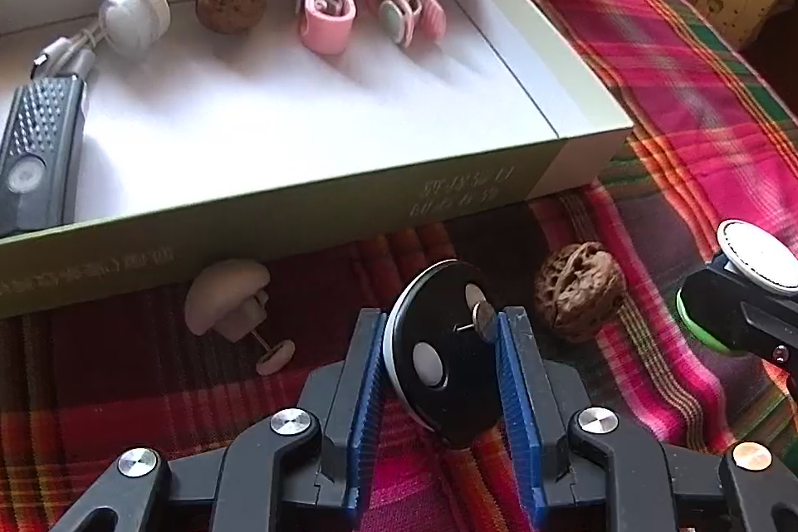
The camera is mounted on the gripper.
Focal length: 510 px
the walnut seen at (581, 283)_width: 0.029 m.
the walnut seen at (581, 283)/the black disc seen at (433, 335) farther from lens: The walnut.
